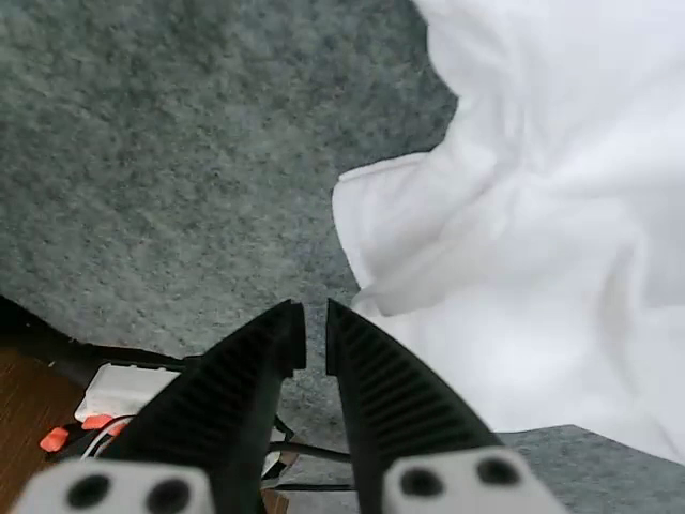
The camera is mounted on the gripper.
Check the photo: how much farther is pixel <165, 59> than pixel <142, 472>?
A: 8.4 centimeters B: 4.1 centimeters C: 2.0 centimeters

B

How much more distant from the viewpoint is pixel <52, 214> than pixel <55, 111>?
A: 3.0 centimeters B: 1.8 centimeters

A

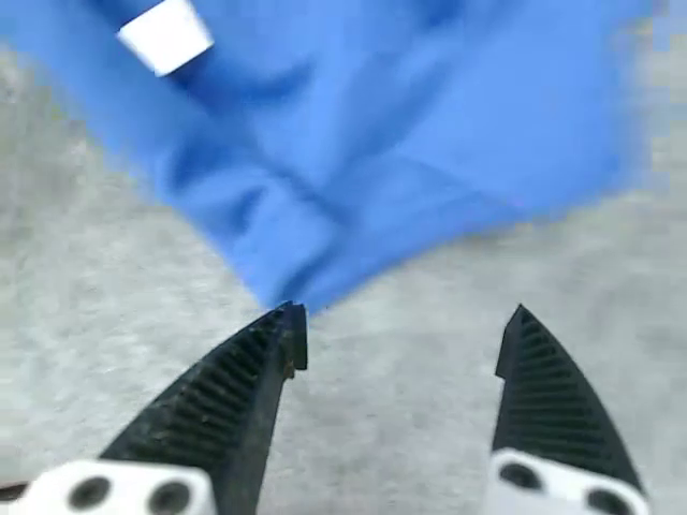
Check the photo: how much farther is pixel <522, 269> than pixel <512, 415>?
A: 10.2 centimeters B: 38.5 centimeters C: 75.0 centimeters D: 19.8 centimeters

A

How much more distant from the viewpoint is pixel <89, 305> than pixel <117, 17>?
A: 17.6 centimeters B: 8.4 centimeters C: 4.0 centimeters

C

